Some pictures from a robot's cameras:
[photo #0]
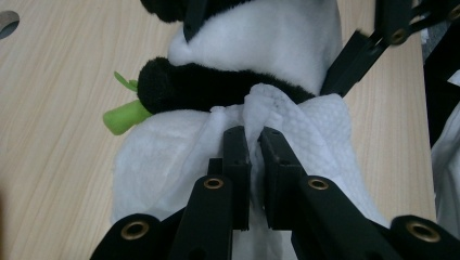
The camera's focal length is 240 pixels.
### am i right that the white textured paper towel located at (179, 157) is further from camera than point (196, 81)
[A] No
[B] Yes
[A]

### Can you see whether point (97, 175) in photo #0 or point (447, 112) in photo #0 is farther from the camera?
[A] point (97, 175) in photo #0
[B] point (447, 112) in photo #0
[B]

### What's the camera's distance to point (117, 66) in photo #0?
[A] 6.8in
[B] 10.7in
[B]

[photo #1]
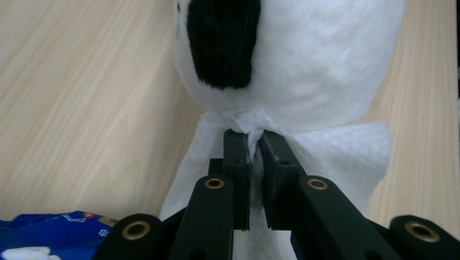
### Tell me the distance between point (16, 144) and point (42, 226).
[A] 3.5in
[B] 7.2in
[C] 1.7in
[A]

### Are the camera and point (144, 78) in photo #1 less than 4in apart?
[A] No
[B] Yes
[A]

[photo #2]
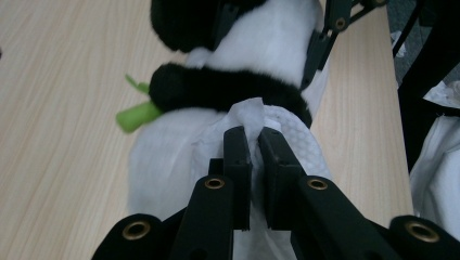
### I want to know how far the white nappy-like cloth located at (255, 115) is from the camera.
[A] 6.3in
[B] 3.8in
[B]

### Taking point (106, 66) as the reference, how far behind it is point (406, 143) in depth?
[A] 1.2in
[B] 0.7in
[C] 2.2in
[C]

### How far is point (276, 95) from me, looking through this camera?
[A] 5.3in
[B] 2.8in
[A]

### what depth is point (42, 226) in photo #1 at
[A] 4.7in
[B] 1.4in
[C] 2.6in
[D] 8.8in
[A]

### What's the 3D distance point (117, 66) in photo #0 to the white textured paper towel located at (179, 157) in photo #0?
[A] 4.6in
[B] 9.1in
[B]

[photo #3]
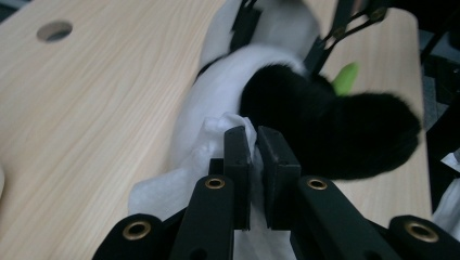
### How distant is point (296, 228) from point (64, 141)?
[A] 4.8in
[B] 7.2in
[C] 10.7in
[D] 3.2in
[C]

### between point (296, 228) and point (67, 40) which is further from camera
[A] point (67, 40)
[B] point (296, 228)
[A]

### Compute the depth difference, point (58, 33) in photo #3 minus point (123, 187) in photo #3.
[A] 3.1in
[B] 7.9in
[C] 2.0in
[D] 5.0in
[D]

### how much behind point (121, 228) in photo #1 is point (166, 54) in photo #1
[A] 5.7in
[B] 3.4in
[A]

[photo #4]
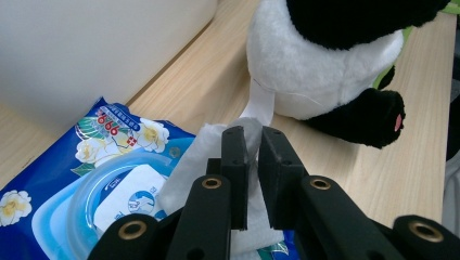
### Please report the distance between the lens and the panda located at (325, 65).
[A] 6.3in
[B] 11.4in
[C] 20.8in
[A]

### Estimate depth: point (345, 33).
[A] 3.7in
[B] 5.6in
[B]

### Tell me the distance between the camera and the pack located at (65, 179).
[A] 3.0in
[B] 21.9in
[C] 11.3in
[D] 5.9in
[D]

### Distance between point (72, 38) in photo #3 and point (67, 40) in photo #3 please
0.3in

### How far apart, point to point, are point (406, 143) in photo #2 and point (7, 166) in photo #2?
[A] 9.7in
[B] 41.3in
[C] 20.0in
[C]

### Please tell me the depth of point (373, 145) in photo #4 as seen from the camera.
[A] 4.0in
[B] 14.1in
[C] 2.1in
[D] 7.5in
[D]

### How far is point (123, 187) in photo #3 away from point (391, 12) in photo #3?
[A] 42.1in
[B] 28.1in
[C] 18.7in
[C]

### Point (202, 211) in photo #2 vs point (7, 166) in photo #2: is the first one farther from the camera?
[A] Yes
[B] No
[B]

